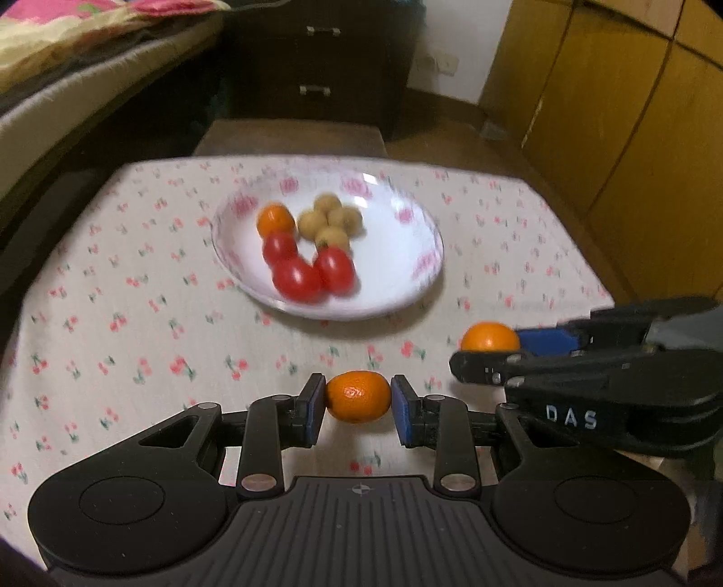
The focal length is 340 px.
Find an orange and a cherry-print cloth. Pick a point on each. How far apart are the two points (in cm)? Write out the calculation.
Orange: at (357, 396), depth ≈ 14.3 cm
Cherry-print cloth: at (134, 327), depth ≈ 20.7 cm
Gap in the image plane ≈ 16.6 cm
Depth gap = 20.7 - 14.3 = 6.4 cm
Distance = √(gap in the image plane² + depth gap²) = √(16.6² + 6.4²) = 17.8 cm
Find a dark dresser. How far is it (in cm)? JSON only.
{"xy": [320, 60], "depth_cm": 80.0}
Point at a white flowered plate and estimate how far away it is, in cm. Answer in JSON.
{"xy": [397, 258], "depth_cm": 28.9}
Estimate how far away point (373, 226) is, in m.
0.313
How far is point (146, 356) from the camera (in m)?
0.196
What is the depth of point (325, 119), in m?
0.963
